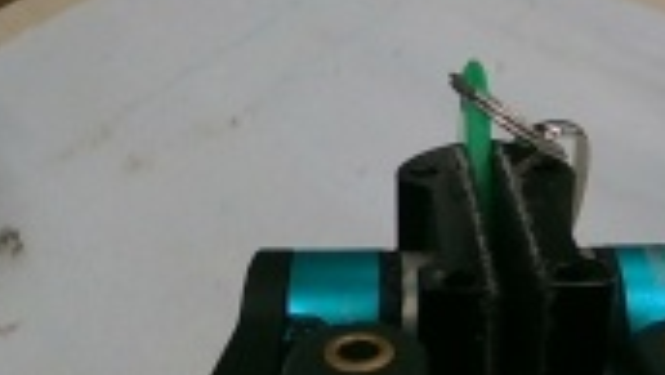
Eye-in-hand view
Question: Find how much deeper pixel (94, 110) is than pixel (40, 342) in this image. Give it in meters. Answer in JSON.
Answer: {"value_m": 0.120}

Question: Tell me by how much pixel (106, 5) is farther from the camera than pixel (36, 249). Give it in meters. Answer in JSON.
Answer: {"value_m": 0.164}

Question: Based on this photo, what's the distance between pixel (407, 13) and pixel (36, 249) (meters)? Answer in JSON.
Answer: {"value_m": 0.244}

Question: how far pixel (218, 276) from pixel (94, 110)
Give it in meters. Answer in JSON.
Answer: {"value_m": 0.163}

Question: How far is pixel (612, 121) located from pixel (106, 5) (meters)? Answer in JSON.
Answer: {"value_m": 0.346}

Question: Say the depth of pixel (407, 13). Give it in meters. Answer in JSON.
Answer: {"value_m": 0.497}

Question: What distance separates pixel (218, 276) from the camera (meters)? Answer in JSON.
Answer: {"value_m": 0.372}

